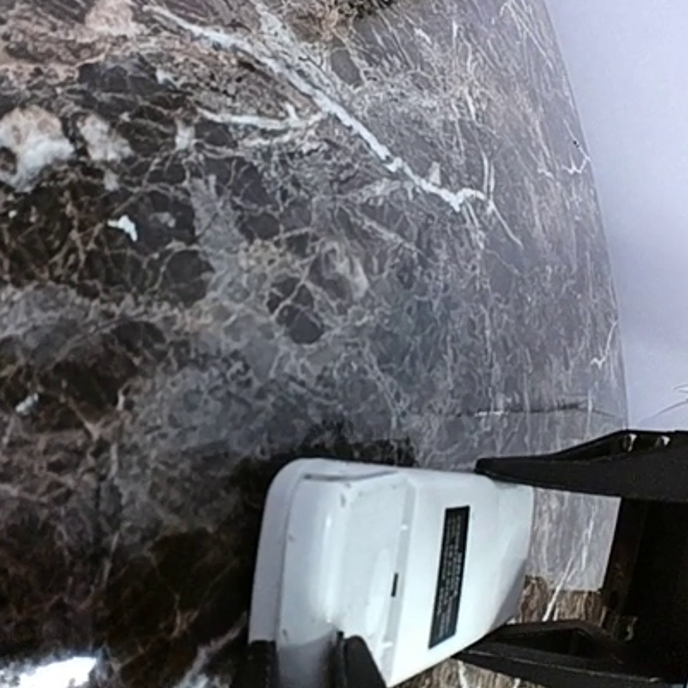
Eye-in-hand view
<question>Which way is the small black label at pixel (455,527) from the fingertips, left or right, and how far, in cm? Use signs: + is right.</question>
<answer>3.9</answer>
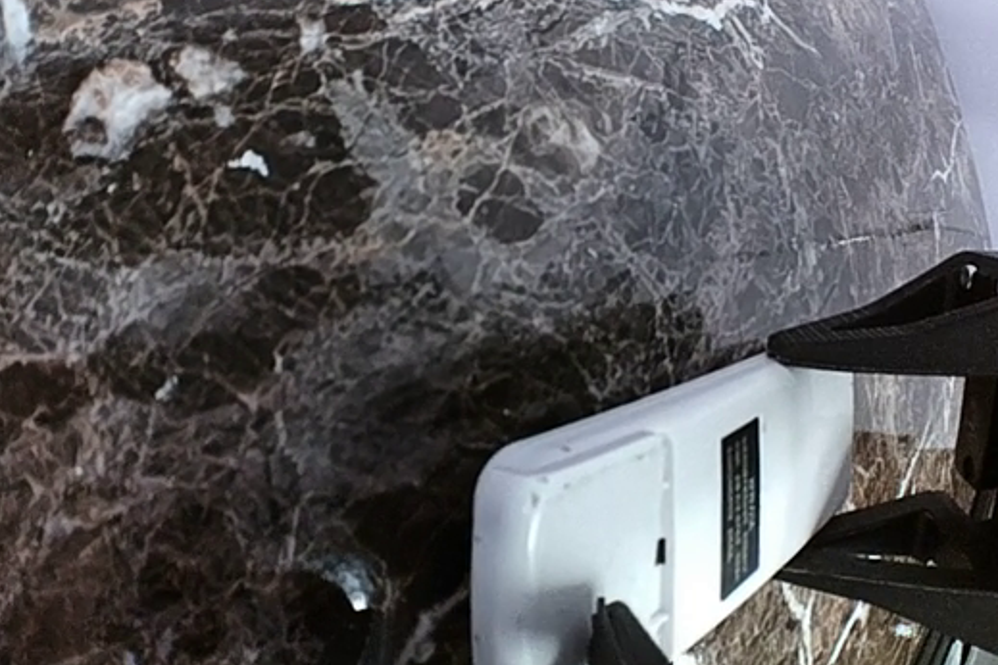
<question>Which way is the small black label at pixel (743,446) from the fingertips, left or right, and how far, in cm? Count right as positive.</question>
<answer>5.3</answer>
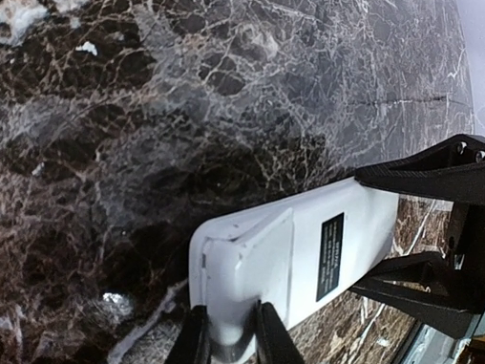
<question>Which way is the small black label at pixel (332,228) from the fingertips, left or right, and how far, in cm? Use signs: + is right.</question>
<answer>4.0</answer>
